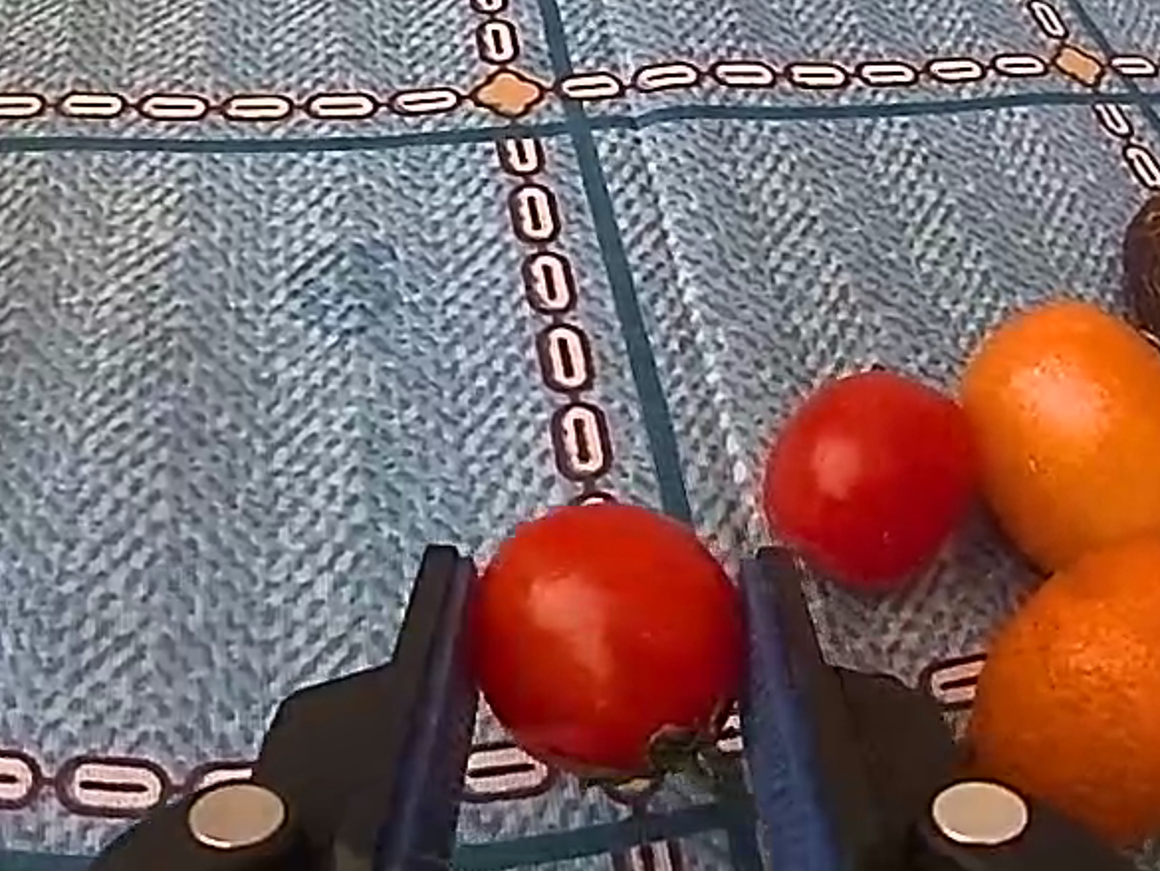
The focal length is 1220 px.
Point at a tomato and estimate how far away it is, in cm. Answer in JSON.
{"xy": [605, 633], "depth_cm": 10.6}
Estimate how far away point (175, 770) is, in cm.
13.5
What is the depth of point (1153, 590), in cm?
12.9
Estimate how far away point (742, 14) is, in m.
0.255
